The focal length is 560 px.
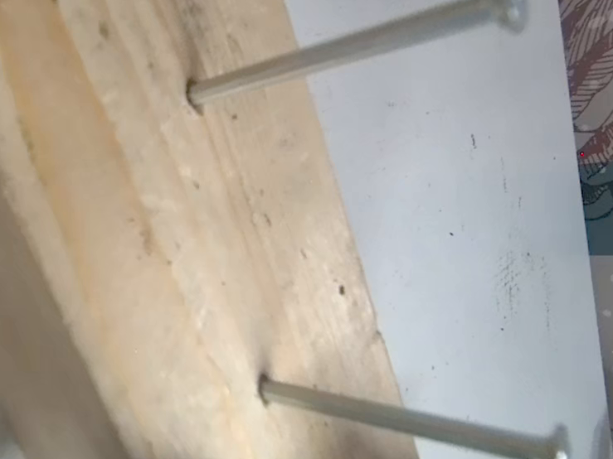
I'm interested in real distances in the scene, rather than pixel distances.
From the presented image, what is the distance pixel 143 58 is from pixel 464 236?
0.27 m

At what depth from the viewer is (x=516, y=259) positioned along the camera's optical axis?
0.41 m

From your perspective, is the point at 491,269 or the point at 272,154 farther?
the point at 491,269

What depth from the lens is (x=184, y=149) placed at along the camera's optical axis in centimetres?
9.5

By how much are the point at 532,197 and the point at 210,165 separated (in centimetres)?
39.1

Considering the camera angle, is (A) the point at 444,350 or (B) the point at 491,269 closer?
(A) the point at 444,350

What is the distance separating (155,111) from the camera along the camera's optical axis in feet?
0.29

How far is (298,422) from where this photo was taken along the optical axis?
11.4cm

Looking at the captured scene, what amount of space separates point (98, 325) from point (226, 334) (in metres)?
0.03

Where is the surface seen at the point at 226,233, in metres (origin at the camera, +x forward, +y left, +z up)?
(0.102, 0.015, -0.001)

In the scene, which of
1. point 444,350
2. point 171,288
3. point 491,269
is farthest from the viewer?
point 491,269

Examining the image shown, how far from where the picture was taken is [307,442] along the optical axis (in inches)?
4.58

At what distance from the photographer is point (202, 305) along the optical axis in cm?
9.5

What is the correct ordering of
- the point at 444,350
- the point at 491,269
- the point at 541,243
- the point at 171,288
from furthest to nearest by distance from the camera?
the point at 541,243
the point at 491,269
the point at 444,350
the point at 171,288

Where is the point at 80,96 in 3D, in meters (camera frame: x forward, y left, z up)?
(0.077, 0.033, 0.018)

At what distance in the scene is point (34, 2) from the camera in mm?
71

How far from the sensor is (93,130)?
0.08m

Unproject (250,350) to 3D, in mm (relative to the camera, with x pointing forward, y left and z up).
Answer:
(104, 11, -21)

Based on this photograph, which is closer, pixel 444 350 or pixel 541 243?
pixel 444 350

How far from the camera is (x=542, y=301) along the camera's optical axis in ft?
1.51

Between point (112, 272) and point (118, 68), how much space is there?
30mm

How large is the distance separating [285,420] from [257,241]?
0.03 meters

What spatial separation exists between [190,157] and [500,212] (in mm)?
323
